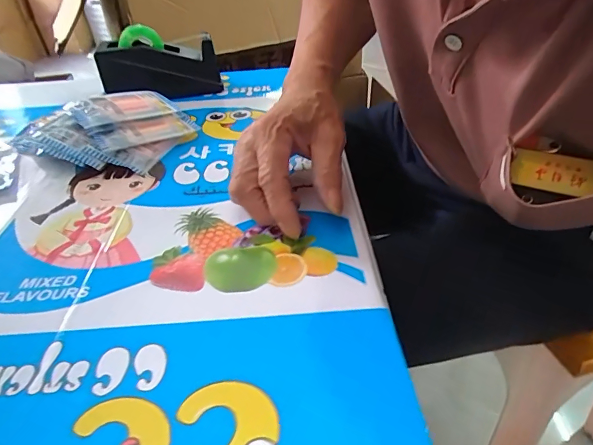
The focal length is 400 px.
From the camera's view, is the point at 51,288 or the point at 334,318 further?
the point at 51,288

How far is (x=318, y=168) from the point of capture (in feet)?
1.012

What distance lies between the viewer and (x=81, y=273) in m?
0.279

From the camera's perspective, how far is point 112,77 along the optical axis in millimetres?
529

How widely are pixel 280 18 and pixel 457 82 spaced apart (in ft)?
2.023

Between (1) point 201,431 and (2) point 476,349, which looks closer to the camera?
(1) point 201,431

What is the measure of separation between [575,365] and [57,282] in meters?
0.474

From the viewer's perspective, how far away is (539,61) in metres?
0.196

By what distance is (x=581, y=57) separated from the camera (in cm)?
18.0

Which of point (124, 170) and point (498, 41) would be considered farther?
point (124, 170)

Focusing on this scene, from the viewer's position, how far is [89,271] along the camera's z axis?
28.1 cm

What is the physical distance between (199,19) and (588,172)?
700 millimetres

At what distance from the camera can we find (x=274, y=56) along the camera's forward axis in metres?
0.893

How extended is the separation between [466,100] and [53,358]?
0.980 ft

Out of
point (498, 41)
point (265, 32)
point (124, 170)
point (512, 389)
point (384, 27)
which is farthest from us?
point (265, 32)

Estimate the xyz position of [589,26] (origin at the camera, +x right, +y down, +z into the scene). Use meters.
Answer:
(0.124, -0.083, 0.171)

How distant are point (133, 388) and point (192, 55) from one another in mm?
458

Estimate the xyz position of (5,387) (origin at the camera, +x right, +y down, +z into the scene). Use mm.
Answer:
(-153, 87, 212)

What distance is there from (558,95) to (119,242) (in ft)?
0.966

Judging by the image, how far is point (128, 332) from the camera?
237mm

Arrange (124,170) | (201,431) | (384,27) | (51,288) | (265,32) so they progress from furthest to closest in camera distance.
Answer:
(265,32)
(124,170)
(384,27)
(51,288)
(201,431)

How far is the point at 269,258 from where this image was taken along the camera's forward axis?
0.942 ft

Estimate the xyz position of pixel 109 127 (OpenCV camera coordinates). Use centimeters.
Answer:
(-18.5, -9.5, 39.9)
